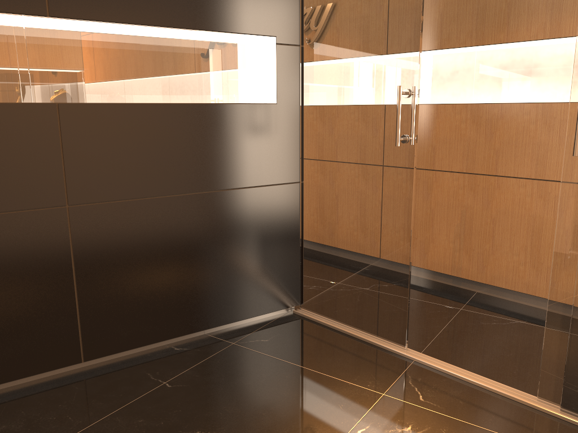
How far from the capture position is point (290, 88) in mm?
3205

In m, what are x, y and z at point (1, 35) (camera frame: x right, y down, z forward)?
(-1.32, -0.83, 2.30)

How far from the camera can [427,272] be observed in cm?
423

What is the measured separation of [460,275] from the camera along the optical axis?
396 centimetres

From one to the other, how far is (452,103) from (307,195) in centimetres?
140

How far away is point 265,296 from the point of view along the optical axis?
3.37 m

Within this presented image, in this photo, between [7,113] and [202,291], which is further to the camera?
[202,291]

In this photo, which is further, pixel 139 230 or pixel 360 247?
pixel 360 247

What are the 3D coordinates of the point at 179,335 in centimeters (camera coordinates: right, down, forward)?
(-67, 73, 306)

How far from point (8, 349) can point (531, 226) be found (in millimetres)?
3326

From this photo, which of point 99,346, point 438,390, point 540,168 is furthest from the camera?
point 540,168

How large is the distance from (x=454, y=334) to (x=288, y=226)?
4.18 ft

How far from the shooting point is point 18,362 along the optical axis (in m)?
2.57

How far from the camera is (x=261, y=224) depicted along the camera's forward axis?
10.7 feet

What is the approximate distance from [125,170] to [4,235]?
0.66 meters

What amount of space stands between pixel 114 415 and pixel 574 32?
3.44 metres

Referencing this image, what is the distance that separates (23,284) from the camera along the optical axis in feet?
8.28

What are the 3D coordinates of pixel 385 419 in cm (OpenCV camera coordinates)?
(45, 95, 232)

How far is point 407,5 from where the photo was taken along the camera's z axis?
8.56 ft

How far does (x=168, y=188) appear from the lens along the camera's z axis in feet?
9.39

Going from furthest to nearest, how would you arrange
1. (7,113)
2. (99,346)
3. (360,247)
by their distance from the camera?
(360,247) > (99,346) > (7,113)

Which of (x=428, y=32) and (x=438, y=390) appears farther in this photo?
(x=428, y=32)

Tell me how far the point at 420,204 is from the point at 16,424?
3.14m
